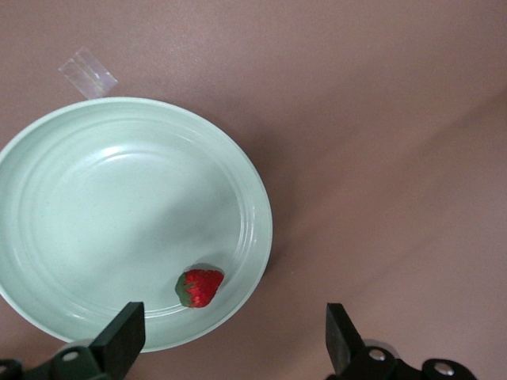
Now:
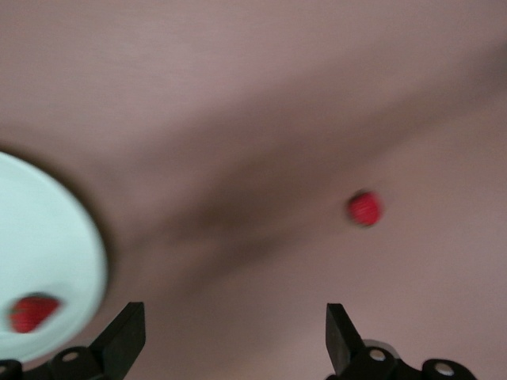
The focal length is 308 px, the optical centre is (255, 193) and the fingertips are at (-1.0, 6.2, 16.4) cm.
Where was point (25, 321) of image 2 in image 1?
[199, 294]
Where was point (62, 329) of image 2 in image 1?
[231, 302]
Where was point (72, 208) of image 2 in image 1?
[248, 166]
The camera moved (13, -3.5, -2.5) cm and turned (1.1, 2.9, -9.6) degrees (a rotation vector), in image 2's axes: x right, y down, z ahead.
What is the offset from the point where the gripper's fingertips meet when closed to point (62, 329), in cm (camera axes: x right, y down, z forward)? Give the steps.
Same point in image 1: (231, 302)
Lens distortion: small
With the camera's turn undone = (231, 302) rotated by (-1.1, -2.9, 9.6) degrees = (196, 303)
Parallax in x = 196 − 62 = 134 px
Pixels from centre = 196 − 255 = -59 px
Depth = (focal length × move right − pixels from centre × move ahead) ÷ parallax = (308 × 13 − (-59) × (-2.5)) ÷ 134 = (4004 − 147.5) ÷ 134 = 3856.5 ÷ 134 = 28.8 cm
Right of the camera ≈ -18.3 cm
Down from the camera ≈ 12.9 cm
From the fingertips = (right, down, depth) − fingertips = (-18.3, 12.9, 28.8) − (-1.0, 6.2, 16.4) = (-17.3, 6.7, 12.4) cm
Would the fingertips close on that exact spot? no
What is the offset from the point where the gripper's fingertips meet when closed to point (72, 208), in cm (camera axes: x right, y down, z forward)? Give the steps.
Same point in image 1: (248, 166)
Lens distortion: small
With the camera's turn undone = (248, 166) rotated by (-1.1, -2.9, 9.6) degrees = (237, 170)
Parallax in x = 237 − 72 = 165 px
Pixels from centre = 237 − 255 = -18 px
Depth = (focal length × move right − pixels from centre × move ahead) ÷ parallax = (308 × 13 − (-18) × (-2.5)) ÷ 165 = (4004 − 45) ÷ 165 = 3959 ÷ 165 = 24.0 cm
Right of the camera = (x − centre x) × depth ÷ focal length = (72 − 255) × 24.0 ÷ 308 = -14.3 cm
Down from the camera = (y − centre y) × depth ÷ focal length = (208 − 193) × 24.0 ÷ 308 = 1.2 cm
From the fingertips = (right, down, depth) − fingertips = (-14.3, 1.2, 24.0) − (-1.0, 6.2, 16.4) = (-13.3, -5.0, 7.6) cm
Would the fingertips close on that exact spot? no
